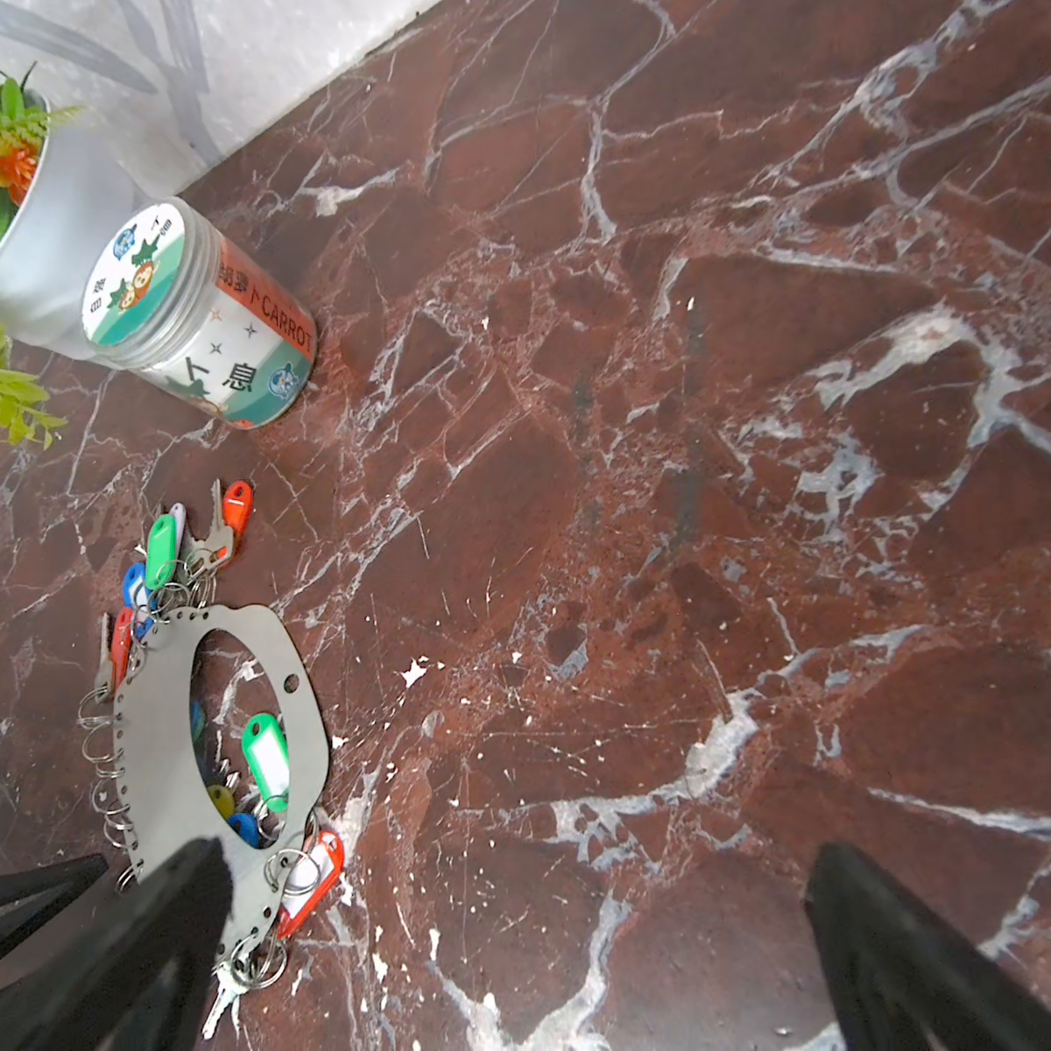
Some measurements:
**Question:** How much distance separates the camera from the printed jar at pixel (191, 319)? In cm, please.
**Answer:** Depth: 28.5 centimeters.

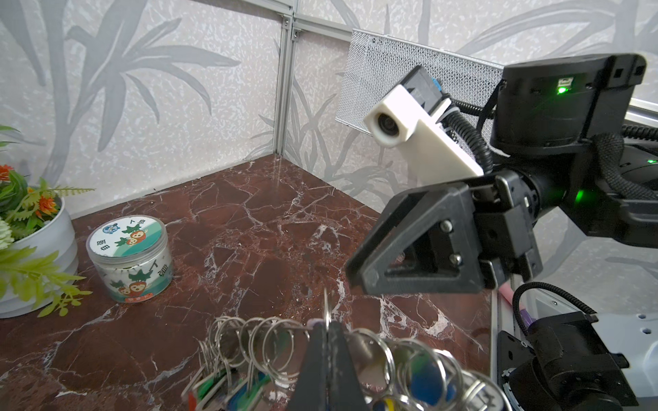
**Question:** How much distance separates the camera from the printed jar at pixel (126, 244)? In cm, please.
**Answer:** Depth: 30.1 centimeters.

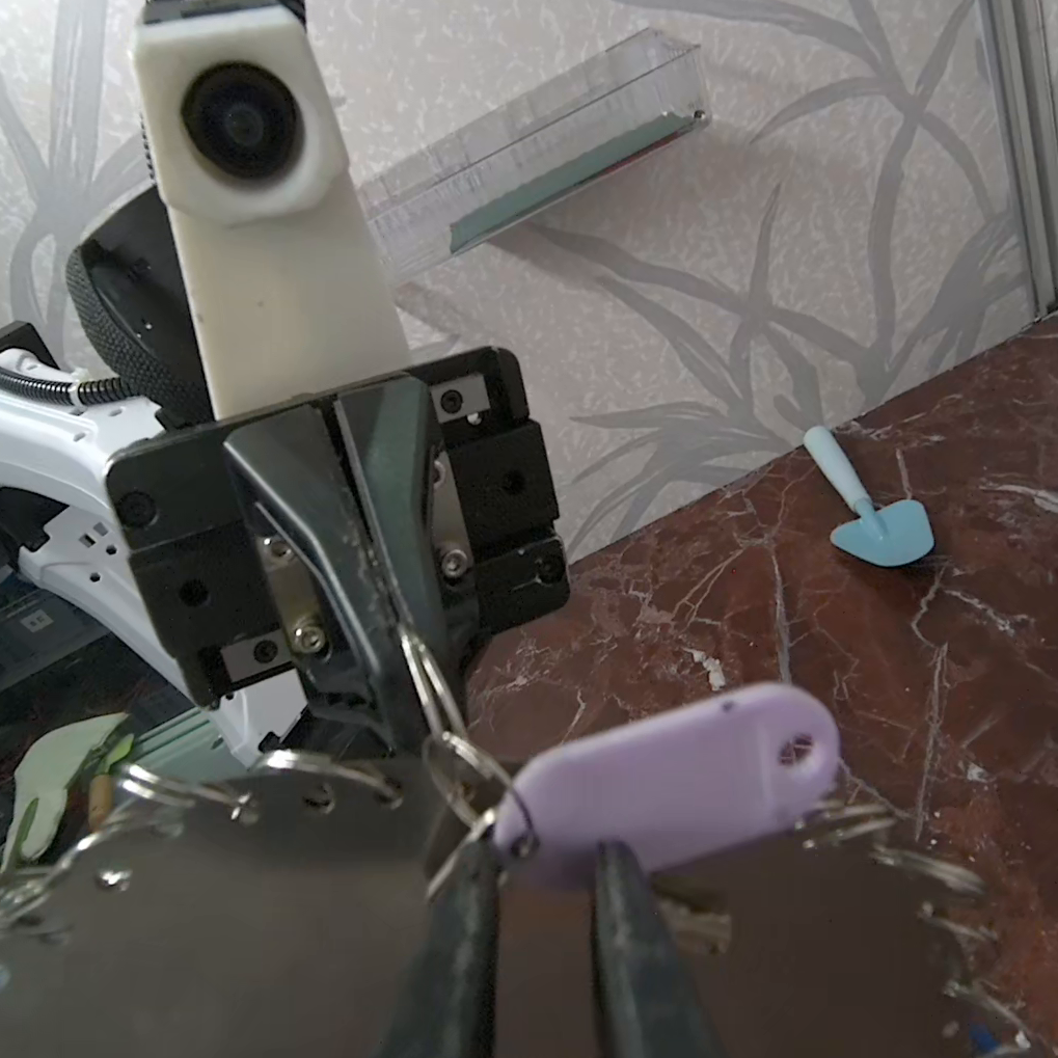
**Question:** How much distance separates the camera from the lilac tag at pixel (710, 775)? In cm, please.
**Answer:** Depth: 9.3 centimeters.

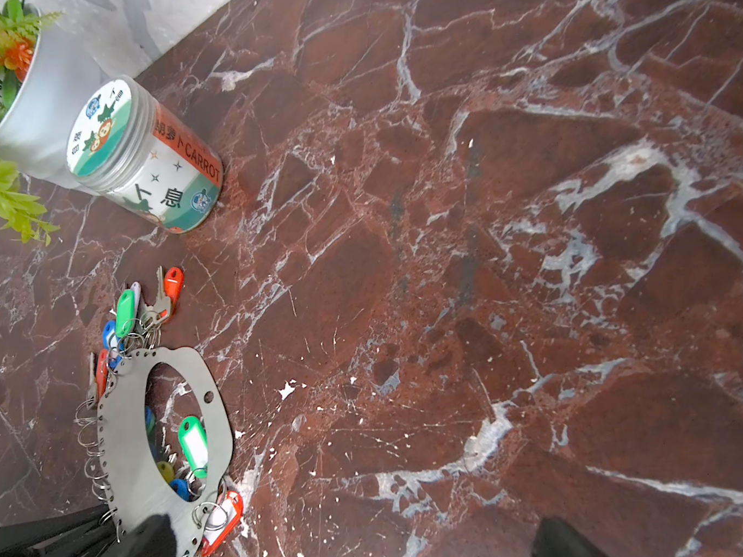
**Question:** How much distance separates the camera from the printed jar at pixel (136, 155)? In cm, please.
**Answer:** Depth: 26.6 centimeters.

